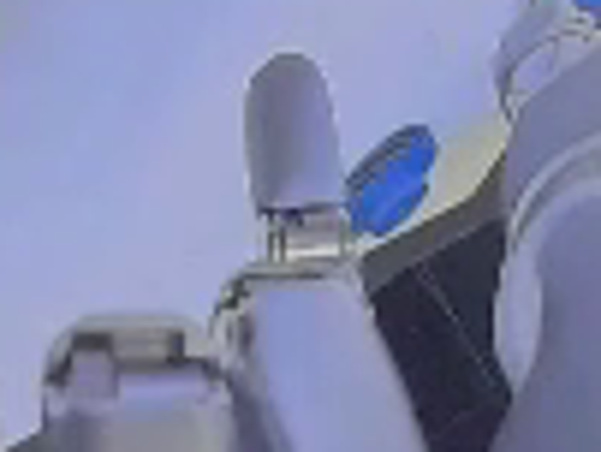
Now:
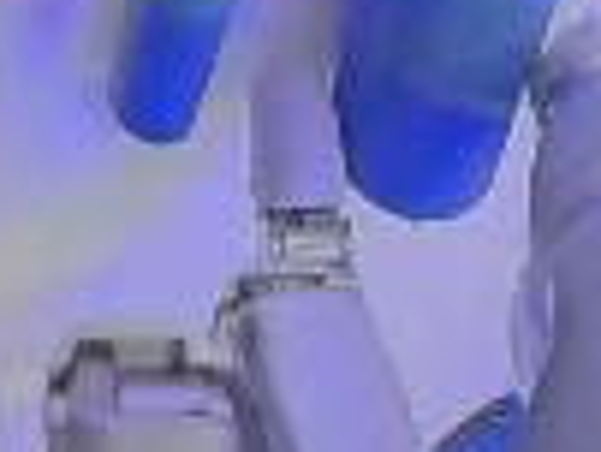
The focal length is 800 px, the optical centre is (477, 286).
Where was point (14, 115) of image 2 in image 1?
out of view
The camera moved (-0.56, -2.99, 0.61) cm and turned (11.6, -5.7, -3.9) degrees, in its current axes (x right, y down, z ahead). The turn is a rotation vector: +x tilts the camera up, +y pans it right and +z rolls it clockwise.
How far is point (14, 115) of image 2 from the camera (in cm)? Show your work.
Same point in image 1: out of view, so can't triangulate
Estimated depth ≈ 11.2 cm
